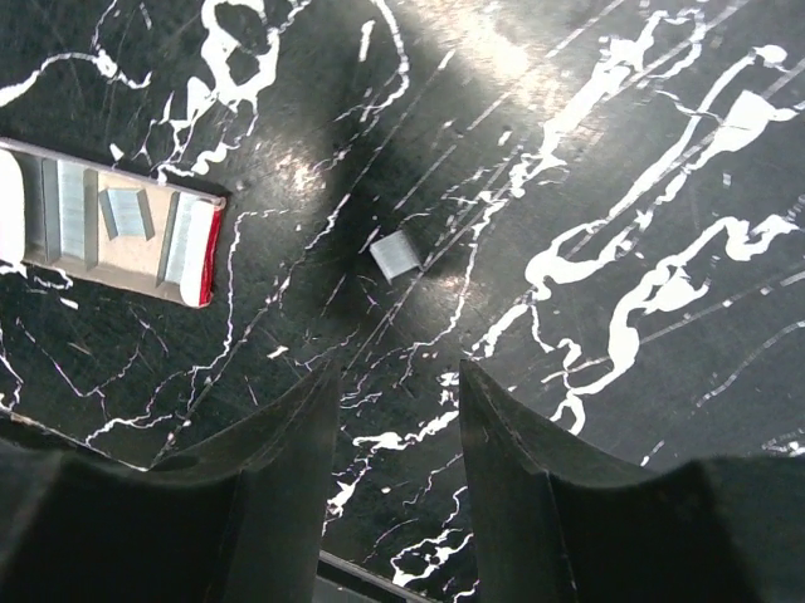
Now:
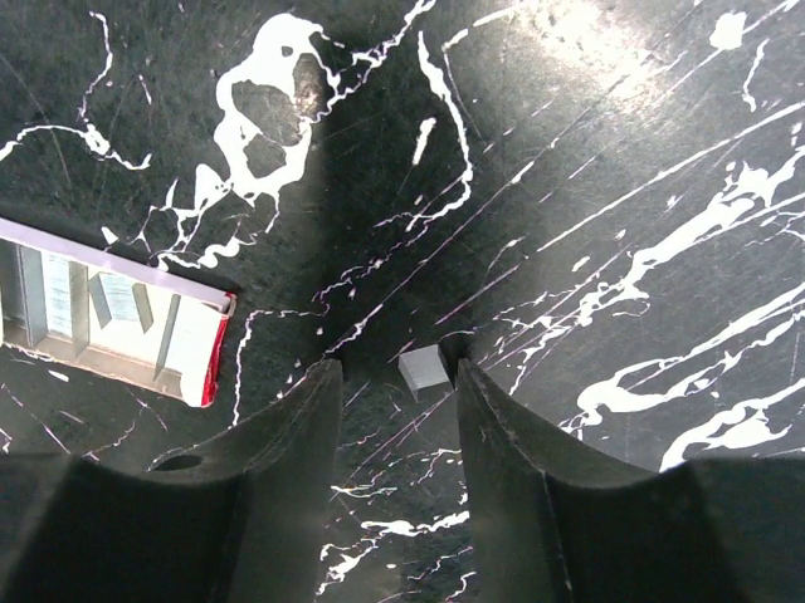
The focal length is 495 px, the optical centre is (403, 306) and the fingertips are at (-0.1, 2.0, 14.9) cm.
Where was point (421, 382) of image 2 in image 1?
[391, 271]
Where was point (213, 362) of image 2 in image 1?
[207, 268]
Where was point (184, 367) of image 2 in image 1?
[182, 278]
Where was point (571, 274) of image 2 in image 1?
[499, 148]
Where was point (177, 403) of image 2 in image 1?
[178, 312]
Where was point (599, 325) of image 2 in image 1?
[530, 196]
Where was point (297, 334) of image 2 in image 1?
[279, 233]
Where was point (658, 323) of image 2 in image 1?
[577, 188]
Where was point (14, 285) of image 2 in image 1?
[34, 209]
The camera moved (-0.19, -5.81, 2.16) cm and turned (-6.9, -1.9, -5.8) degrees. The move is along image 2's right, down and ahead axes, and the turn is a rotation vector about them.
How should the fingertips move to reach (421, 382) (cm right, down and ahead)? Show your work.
Match in image 1: (391, 271)
Lens distortion: small
Corrected for the turn = (391, 271) rotated by (6.9, 1.9, 5.8) degrees = (414, 210)
Shift in y = 210 − 382 = -172 px
Pixels from centre = 210 − 306 = -96 px
Depth = (focal length × move down − pixels from centre × move ahead) ÷ shift = (495 × (-5.81) − (-96) × 2.16) ÷ (-172) = (-2875.95 − (-207.36)) ÷ (-172) = -2668.59 ÷ (-172) = 15.5 cm
Right of the camera = (x − centre x) × depth ÷ focal length = (421 − 403) × 15.5 ÷ 495 = 0.6 cm
Down from the camera = (y − centre y) × depth ÷ focal length = (382 − 306) × 15.5 ÷ 495 = 2.4 cm
From the fingertips = (right, down, depth) − fingertips = (0.6, 2.4, 15.5) − (-0.1, 2.0, 14.9) = (0.7, 0.4, 0.6) cm
Between the fingers? yes
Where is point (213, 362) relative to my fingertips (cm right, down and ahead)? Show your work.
Match in image 1: (207, 268)
Lens distortion: small
Corrected for the turn = (207, 268) rotated by (6.9, 1.9, 5.8) degrees = (230, 189)
Shift in y = 189 − 362 = -173 px
Pixels from centre = 189 − 306 = -117 px
Depth = (focal length × move down − pixels from centre × move ahead) ÷ shift = (495 × (-5.81) − (-117) × 2.16) ÷ (-173) = (-2875.95 − (-252.72)) ÷ (-173) = -2623.23 ÷ (-173) = 15.2 cm
Right of the camera = (x − centre x) × depth ÷ focal length = (213 − 403) × 15.2 ÷ 495 = -5.8 cm
Down from the camera = (y − centre y) × depth ÷ focal length = (362 − 306) × 15.2 ÷ 495 = 1.7 cm
From the fingertips = (right, down, depth) − fingertips = (-5.8, 1.7, 15.2) − (-0.1, 2.0, 14.9) = (-5.7, -0.3, 0.3) cm
Between the fingers? no
